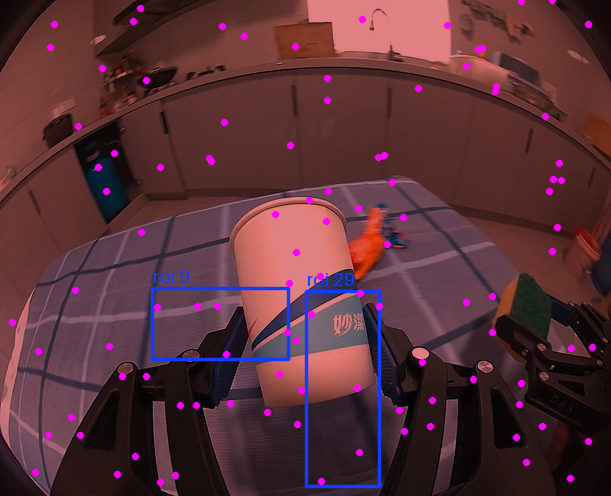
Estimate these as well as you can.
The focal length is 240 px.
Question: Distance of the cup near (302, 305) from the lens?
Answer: 8.7 cm

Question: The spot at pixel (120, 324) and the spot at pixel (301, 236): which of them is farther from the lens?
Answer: the spot at pixel (120, 324)

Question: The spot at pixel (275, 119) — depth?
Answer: 102.7 cm

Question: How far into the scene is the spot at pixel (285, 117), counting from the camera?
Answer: 100.8 cm

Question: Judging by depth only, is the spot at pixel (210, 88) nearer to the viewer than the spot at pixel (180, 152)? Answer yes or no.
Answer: yes

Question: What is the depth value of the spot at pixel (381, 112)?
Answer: 89.8 cm

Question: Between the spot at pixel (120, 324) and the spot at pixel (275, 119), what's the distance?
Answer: 109.4 cm

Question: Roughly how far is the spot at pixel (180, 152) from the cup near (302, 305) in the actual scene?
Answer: 151.6 cm

